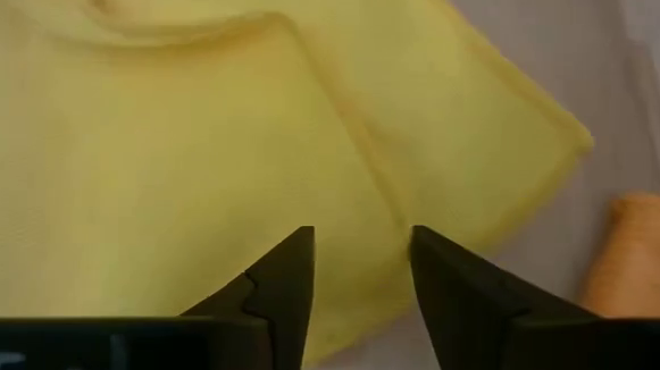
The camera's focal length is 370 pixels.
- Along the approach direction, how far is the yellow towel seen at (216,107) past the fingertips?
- Roughly 4.2 centimeters.
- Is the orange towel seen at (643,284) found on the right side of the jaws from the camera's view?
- Yes.
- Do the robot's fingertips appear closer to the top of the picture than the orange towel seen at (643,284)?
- Yes.
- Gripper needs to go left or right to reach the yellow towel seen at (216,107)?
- Left.
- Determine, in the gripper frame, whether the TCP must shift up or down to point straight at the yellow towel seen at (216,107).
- Up.
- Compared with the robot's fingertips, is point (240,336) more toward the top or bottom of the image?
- Bottom.
